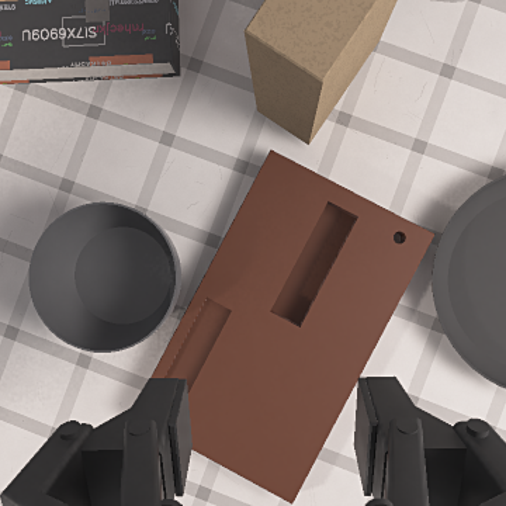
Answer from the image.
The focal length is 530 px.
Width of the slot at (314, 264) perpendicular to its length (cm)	2
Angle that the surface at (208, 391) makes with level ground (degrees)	0
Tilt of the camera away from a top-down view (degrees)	3
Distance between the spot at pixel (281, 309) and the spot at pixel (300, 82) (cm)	15
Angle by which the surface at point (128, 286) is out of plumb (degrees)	90
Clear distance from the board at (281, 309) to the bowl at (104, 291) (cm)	1
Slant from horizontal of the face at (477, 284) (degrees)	0
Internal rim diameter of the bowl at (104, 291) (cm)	8
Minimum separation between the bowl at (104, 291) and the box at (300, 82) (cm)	9
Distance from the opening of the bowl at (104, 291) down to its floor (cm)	4
